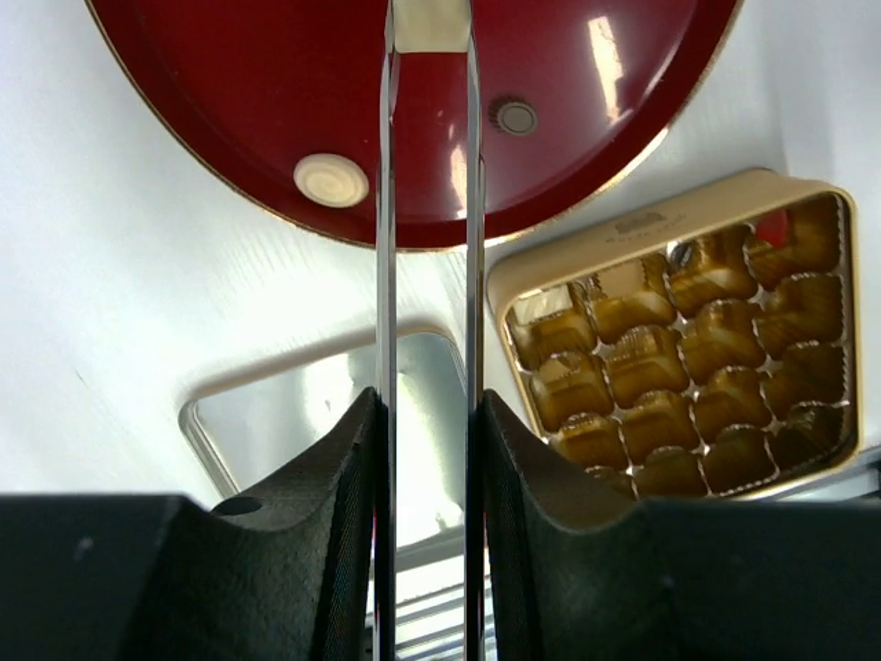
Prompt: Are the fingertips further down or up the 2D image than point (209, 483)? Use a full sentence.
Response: In the 2D image, the fingertips appear further up.

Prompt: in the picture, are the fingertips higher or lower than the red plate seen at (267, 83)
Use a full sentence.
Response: The fingertips are lower in the picture.

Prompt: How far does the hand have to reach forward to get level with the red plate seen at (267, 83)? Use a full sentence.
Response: The approach depth from the fingertips to the red plate seen at (267, 83) is about 18.8 cm.

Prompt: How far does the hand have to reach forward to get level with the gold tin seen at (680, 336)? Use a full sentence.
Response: The approach depth from the fingertips to the gold tin seen at (680, 336) is about 9.8 cm.

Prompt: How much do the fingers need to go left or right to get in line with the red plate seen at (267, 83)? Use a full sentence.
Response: Lining my fingers up with the red plate seen at (267, 83) takes a sideways move of 8.2 cm to the left.

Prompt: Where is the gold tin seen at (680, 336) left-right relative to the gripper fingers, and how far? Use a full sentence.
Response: Seen from the wrist camera, the gold tin seen at (680, 336) is offset from the fingertips by 13.1 cm to the right.

